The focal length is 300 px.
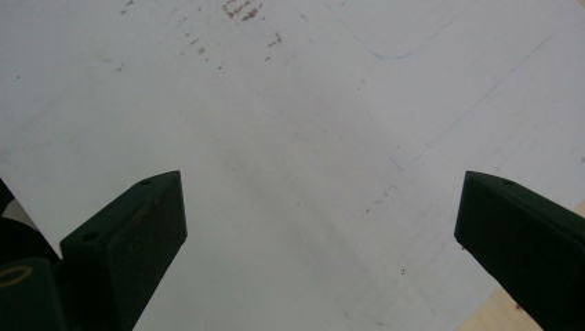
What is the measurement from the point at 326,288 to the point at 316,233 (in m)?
0.043

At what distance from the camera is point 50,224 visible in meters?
0.226

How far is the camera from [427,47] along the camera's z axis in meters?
0.269

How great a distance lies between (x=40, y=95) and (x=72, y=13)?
0.250 ft

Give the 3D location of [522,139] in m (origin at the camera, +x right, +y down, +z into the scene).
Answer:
(0.204, -0.023, 0.262)

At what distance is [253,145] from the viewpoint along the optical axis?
0.806 feet

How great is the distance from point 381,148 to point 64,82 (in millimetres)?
268

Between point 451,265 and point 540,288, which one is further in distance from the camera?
point 451,265

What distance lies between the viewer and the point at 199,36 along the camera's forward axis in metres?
0.257

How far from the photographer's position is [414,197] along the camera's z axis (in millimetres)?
248

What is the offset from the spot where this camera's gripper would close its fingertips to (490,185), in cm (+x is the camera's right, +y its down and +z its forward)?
(4.7, -0.3, -2.9)

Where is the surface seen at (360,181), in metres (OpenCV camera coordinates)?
(0.057, 0.012, 0.247)

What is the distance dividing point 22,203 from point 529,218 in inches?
12.04

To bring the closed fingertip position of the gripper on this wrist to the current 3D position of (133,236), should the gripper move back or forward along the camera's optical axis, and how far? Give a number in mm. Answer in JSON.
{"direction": "back", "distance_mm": 46}

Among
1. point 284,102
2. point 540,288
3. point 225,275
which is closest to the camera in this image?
point 540,288

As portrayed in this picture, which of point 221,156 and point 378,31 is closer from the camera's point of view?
point 221,156

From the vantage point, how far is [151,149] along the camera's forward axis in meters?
0.240

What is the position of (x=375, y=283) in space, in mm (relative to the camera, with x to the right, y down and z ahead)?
(67, 93, 236)

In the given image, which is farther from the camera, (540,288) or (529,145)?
(529,145)

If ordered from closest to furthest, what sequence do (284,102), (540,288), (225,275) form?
(540,288) → (225,275) → (284,102)

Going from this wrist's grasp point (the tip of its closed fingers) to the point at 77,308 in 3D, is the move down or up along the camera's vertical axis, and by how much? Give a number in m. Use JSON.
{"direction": "down", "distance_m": 0.021}

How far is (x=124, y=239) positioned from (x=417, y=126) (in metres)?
0.246

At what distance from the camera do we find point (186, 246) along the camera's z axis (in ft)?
0.757

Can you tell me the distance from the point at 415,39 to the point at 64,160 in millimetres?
314

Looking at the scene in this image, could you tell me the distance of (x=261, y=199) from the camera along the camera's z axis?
0.240 m

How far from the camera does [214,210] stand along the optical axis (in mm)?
236

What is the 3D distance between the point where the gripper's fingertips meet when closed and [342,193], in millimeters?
137
